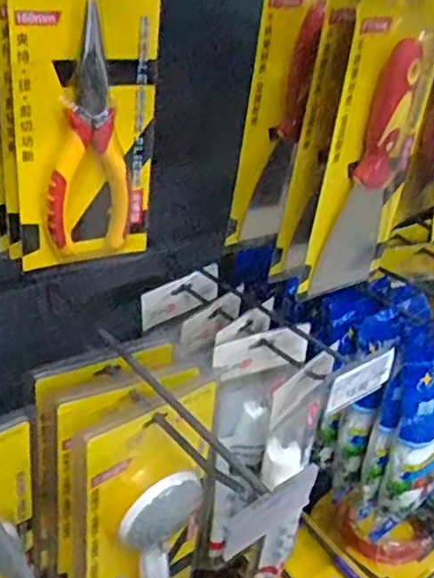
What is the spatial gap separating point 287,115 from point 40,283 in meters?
0.295

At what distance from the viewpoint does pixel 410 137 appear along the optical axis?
51.4 centimetres

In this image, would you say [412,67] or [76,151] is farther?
[412,67]

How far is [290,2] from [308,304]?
13.64 inches

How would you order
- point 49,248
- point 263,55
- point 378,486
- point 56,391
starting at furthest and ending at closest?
point 378,486 > point 56,391 > point 263,55 > point 49,248

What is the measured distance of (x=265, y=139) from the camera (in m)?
0.553

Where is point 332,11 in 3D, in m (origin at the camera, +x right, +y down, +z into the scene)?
(0.079, -0.188, 0.445)

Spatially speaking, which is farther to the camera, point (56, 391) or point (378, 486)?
point (378, 486)

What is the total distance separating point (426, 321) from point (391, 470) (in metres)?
0.177

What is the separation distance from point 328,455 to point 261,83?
0.479m

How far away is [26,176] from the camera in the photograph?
0.416 metres

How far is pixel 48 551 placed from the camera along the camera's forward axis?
2.173 feet

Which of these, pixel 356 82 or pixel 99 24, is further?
pixel 356 82

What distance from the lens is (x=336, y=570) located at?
3.178 feet

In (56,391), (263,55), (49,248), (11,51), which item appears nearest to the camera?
(11,51)

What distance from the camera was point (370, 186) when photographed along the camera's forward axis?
1.683ft

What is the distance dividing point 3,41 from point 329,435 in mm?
587

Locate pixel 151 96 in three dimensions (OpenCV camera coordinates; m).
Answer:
(-0.042, -0.124, 0.424)

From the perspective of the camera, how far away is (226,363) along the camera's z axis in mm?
651

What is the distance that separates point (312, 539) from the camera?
100.1 centimetres

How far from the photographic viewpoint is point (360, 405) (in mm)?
750

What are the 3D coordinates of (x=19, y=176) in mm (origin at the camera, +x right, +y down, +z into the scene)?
(-124, -71, 416)

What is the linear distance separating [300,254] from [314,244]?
1.7cm
